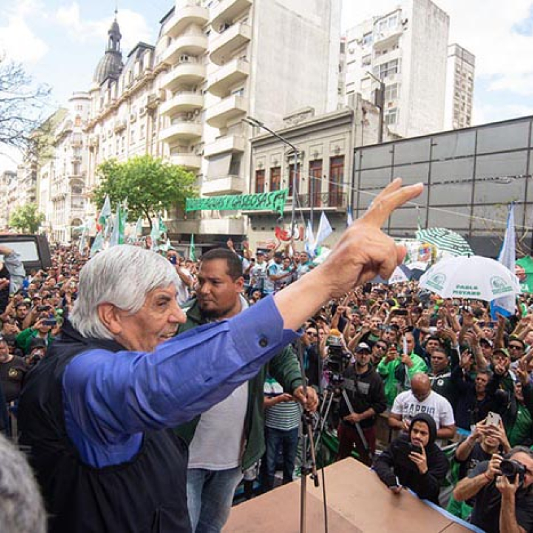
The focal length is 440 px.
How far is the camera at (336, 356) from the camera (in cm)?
321.5
